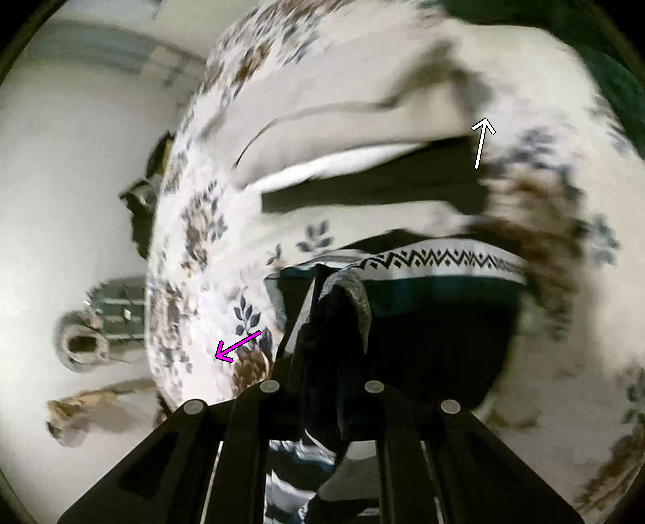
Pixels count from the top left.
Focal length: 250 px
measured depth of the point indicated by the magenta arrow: 16.6 inches
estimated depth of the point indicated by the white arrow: 7.2 inches
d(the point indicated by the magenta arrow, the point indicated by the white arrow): 21.5 inches
